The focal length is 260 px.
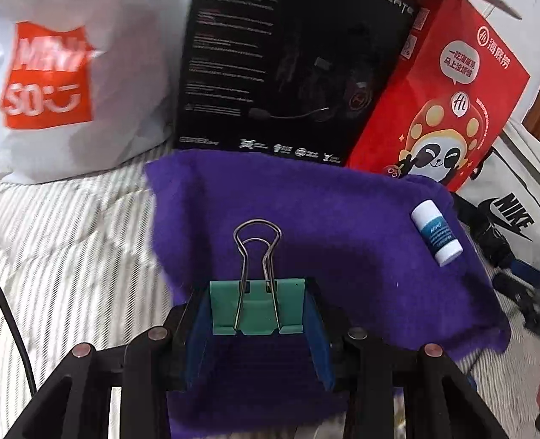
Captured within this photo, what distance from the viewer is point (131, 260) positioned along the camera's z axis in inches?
6.95

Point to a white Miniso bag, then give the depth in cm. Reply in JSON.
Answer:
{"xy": [52, 78], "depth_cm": 10.6}

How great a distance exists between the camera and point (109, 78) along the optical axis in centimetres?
13.5

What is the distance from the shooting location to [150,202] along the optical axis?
0.216 m

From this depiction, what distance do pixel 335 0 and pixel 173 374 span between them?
10.57 inches

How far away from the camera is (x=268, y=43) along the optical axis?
0.191m

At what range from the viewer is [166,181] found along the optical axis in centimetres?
19.1

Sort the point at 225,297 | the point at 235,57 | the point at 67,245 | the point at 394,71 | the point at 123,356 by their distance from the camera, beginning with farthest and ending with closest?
the point at 394,71 → the point at 235,57 → the point at 67,245 → the point at 225,297 → the point at 123,356

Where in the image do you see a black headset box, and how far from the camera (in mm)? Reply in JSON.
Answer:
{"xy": [285, 62], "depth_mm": 208}

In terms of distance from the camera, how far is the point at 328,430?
0.435ft

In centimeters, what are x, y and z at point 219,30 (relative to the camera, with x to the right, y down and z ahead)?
(-4.0, -16.0, 17.5)

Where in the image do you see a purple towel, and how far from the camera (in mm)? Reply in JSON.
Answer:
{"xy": [325, 228], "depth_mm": 245}

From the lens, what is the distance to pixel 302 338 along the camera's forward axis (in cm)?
17.0

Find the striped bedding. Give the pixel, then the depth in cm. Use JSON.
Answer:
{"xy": [61, 254], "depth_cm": 15.7}

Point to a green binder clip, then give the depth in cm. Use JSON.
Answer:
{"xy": [256, 306], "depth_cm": 11.0}

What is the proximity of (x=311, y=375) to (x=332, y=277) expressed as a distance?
0.277 ft

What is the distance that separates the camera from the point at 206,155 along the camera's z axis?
0.711 feet

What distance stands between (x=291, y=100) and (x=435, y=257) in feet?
0.777

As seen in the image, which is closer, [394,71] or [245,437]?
[245,437]

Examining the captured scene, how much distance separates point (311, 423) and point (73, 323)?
0.175 meters

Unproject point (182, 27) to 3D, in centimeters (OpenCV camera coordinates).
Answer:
(-7.3, -16.5, 16.9)
